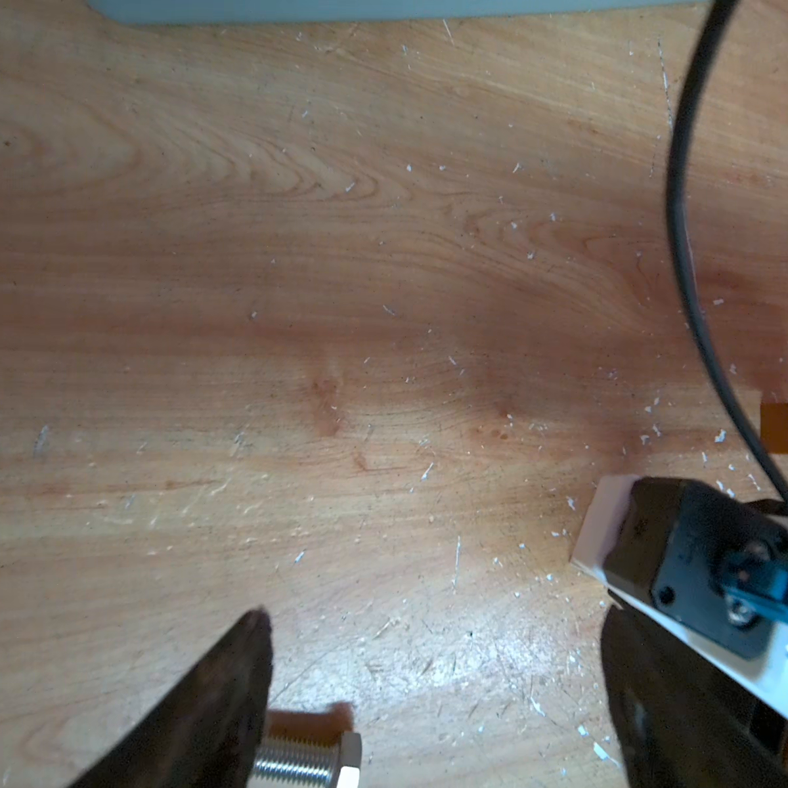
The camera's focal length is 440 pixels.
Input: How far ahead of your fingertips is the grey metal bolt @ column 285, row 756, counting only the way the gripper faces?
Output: 3.0 centimeters.
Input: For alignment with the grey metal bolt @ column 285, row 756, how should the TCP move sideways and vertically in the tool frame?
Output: Left 5.7 centimeters, down 11.4 centimeters.
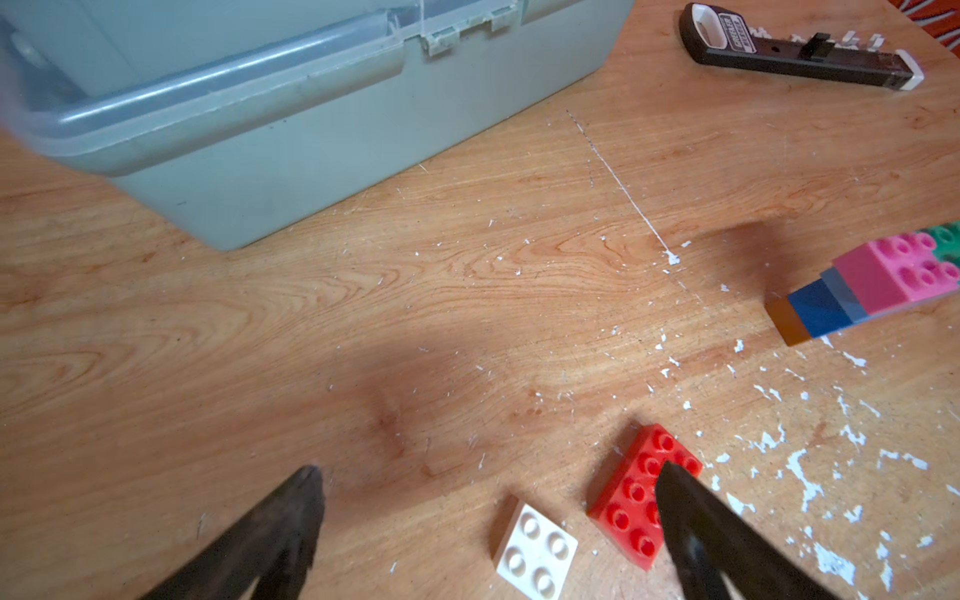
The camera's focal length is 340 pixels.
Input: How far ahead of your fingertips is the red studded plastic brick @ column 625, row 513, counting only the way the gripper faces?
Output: 4.7 centimeters.
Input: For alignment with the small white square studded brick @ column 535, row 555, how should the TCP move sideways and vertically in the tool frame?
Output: Right 2.5 centimeters, down 10.1 centimeters.
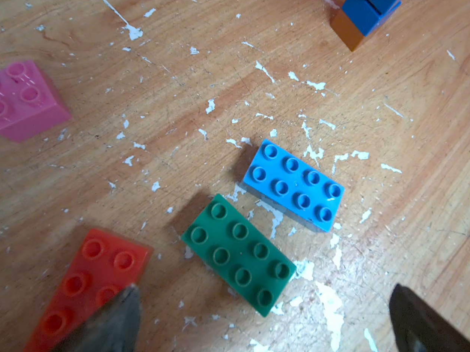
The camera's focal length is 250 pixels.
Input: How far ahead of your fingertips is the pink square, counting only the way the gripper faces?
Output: 7.7 centimeters.
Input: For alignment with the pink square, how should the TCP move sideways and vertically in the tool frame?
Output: Left 13.5 centimeters, up 5.2 centimeters.
